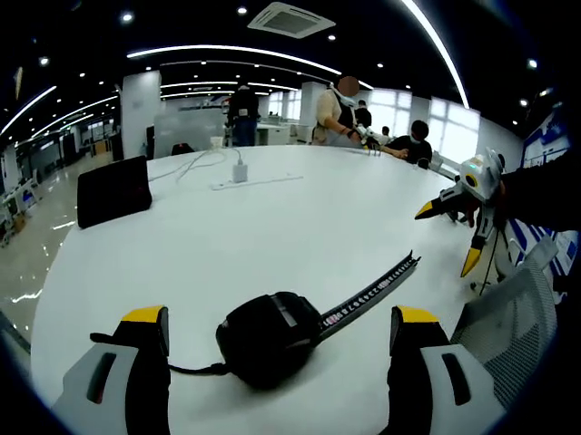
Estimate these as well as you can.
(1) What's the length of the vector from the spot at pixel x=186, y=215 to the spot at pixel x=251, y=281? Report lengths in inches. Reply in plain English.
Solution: I get 9.0 inches.
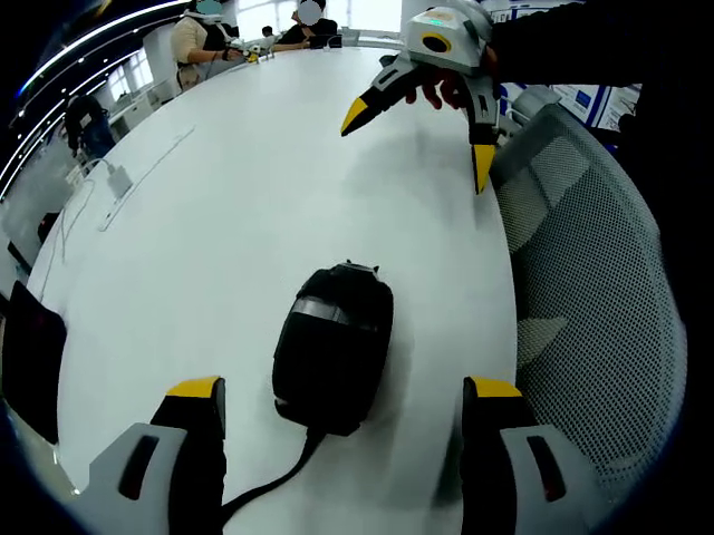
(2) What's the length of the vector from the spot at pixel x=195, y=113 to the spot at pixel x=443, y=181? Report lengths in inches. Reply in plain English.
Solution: I get 25.9 inches.
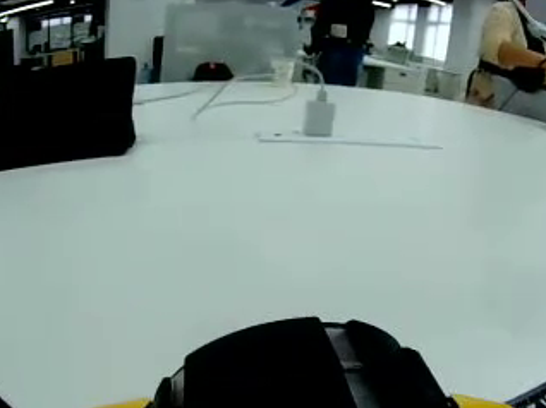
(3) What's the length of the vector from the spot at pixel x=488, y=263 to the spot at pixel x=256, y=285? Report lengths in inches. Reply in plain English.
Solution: I get 7.5 inches.
